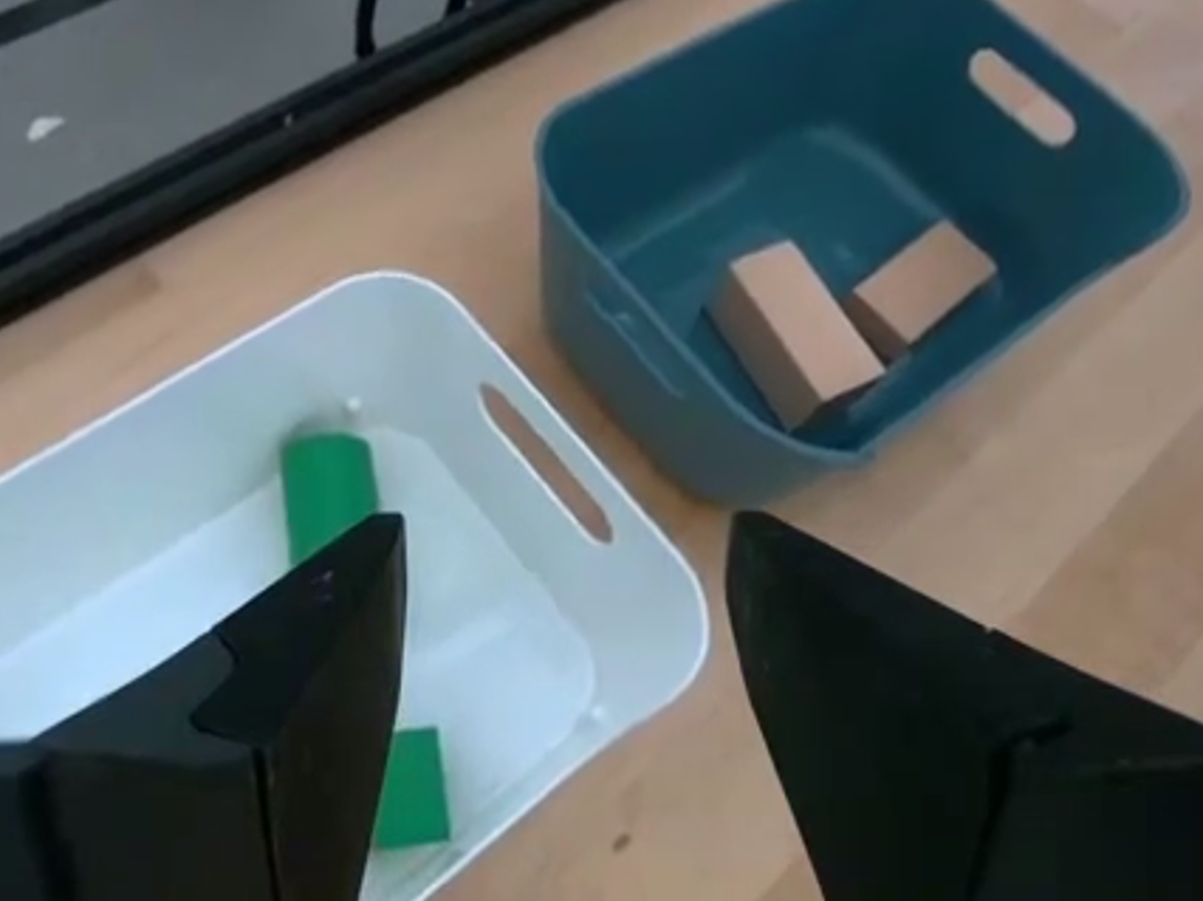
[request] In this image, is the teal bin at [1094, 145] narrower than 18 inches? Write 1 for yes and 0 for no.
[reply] 1
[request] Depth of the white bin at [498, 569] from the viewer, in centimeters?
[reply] around 30.5 centimeters
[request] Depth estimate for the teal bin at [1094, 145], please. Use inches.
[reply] around 13.0 inches
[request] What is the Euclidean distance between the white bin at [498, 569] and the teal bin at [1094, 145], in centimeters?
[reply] around 26.5 centimeters
